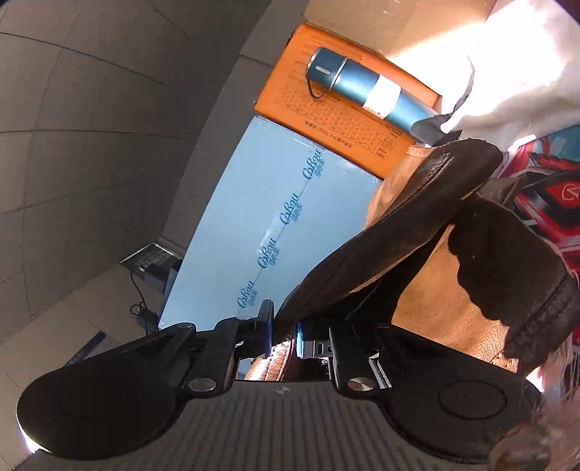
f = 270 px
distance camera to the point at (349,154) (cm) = 44.5
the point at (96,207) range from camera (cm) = 236.9
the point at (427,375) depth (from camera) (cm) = 5.6
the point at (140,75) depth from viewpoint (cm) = 191.6
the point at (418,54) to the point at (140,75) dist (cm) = 251.7
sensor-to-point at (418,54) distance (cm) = 32.1
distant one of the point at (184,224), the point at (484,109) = point at (184,224)
